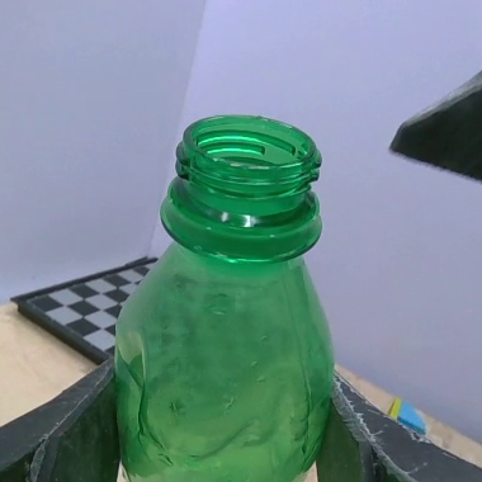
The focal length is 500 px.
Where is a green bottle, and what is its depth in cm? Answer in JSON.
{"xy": [226, 358], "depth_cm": 9.6}
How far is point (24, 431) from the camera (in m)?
0.094
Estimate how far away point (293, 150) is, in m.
0.092
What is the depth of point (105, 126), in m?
0.746
